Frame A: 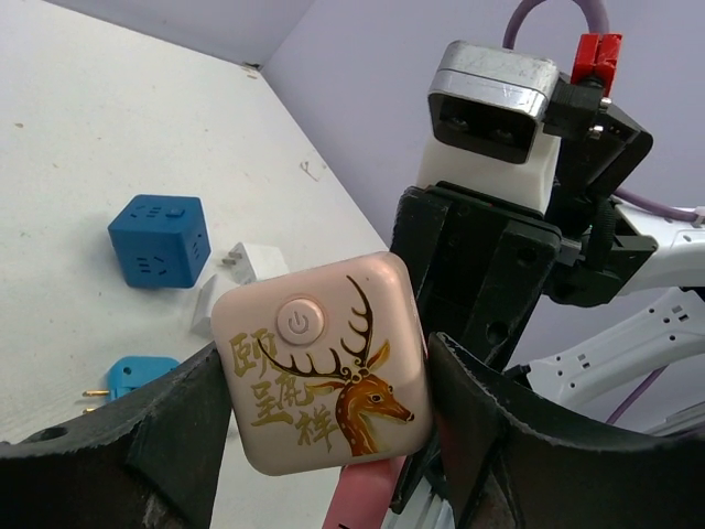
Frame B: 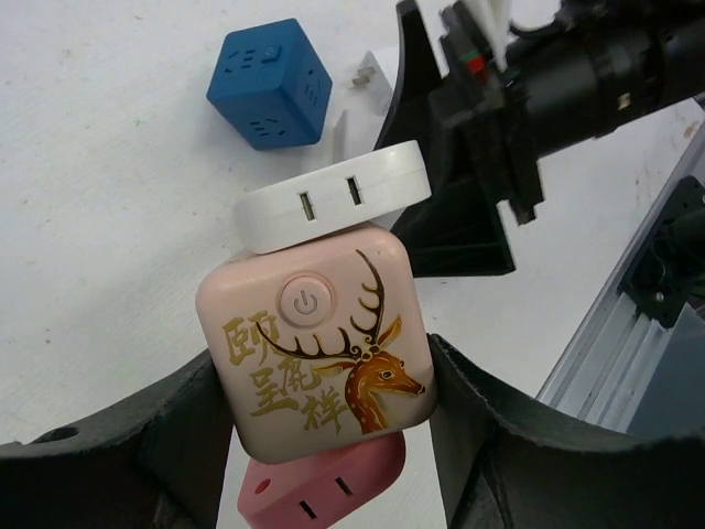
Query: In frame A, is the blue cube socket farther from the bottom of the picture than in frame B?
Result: no
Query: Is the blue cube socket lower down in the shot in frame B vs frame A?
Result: no
